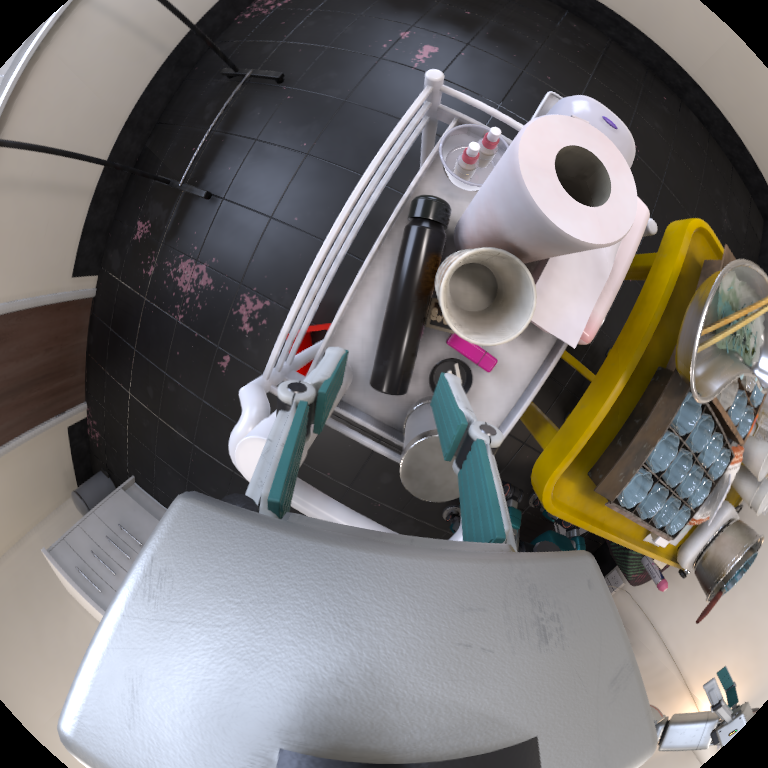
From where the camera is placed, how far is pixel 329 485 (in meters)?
1.299

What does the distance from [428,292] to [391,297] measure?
0.043 metres

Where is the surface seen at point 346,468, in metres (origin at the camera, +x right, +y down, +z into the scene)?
(-0.163, 0.368, 1.261)

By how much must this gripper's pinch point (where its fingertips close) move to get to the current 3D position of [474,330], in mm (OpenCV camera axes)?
(69, -47, 60)

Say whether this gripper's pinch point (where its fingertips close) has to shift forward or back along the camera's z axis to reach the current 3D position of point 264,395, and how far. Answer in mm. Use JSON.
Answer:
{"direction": "forward", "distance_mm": 133}

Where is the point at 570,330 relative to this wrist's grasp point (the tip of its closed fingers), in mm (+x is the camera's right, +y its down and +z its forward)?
(173, -55, 71)

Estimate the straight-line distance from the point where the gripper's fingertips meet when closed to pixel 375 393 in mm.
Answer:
239

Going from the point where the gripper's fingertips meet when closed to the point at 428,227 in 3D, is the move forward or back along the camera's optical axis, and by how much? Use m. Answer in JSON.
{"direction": "forward", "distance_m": 0.123}

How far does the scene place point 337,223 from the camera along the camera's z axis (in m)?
0.283

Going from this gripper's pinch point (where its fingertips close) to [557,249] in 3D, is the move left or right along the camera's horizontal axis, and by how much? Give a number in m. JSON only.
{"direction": "right", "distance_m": 0.101}

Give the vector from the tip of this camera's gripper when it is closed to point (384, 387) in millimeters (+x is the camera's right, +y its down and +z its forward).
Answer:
(-3, 0, 182)

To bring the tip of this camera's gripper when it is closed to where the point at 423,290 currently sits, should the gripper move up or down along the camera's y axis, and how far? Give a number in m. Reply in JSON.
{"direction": "up", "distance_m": 0.108}

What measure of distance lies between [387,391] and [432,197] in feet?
0.764

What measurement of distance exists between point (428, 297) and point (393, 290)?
0.133 ft

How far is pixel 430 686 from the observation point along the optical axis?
2.6cm

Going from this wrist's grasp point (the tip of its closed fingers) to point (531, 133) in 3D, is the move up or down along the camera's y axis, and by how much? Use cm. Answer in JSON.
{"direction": "up", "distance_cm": 13.6}

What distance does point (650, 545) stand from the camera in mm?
336

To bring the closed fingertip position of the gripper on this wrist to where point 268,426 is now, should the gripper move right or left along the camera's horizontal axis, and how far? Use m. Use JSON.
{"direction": "left", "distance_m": 0.084}

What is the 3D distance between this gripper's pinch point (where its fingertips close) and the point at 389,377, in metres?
0.178

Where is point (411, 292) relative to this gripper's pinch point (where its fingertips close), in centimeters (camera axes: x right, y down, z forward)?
(2.6, -10.5, 14.7)
